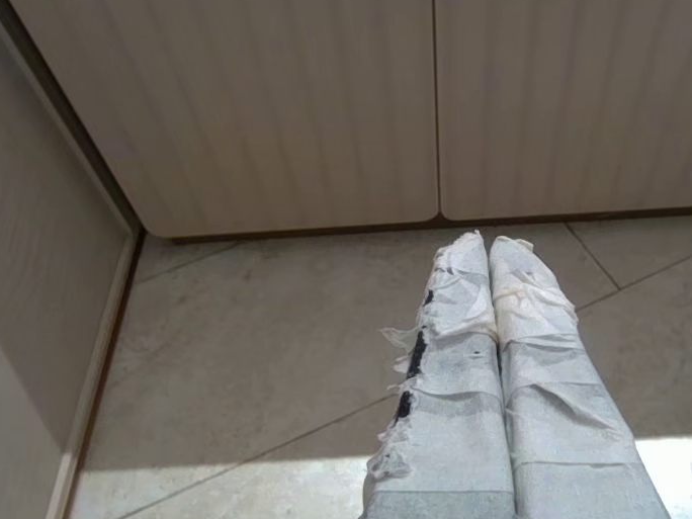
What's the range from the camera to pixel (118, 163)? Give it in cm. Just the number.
90.2
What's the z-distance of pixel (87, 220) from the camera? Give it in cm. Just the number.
95.0
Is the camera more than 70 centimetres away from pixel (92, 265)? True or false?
True
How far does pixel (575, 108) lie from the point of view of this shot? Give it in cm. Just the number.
79.5
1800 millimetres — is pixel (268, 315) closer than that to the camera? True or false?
True
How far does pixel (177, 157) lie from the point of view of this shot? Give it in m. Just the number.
0.886
